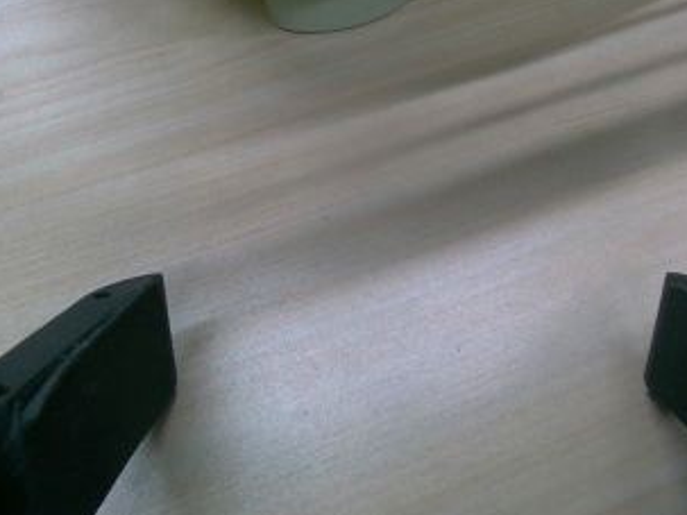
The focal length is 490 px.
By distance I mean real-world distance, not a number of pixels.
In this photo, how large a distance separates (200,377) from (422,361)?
45 mm

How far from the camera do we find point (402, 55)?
139 mm

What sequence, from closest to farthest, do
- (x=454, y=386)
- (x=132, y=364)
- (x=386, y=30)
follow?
(x=132, y=364) → (x=454, y=386) → (x=386, y=30)

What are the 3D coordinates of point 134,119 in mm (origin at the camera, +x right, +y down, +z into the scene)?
(-54, -36, 130)

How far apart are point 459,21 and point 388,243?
0.258 ft

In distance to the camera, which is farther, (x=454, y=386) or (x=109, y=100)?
(x=109, y=100)

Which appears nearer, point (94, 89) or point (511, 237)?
point (511, 237)

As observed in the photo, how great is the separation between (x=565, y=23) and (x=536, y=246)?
7.8 centimetres

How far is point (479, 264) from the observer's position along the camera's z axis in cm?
10.9

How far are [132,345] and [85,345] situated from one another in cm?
1.0

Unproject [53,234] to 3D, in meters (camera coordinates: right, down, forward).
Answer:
(-0.067, -0.005, 0.115)

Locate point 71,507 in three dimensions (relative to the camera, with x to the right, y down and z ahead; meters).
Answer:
(-0.034, 0.031, 0.062)

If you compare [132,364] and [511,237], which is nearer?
[132,364]

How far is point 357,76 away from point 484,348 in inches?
3.20

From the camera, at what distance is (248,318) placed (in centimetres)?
10.5

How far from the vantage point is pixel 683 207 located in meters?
0.114

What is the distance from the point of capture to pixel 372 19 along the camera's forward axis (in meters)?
0.143

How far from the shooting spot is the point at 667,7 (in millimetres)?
146

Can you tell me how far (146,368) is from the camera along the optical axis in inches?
3.08

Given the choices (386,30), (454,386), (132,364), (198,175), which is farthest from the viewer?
(386,30)

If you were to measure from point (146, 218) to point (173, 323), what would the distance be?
0.028 meters

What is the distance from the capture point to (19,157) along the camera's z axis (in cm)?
12.6

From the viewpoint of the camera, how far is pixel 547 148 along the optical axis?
12.3cm
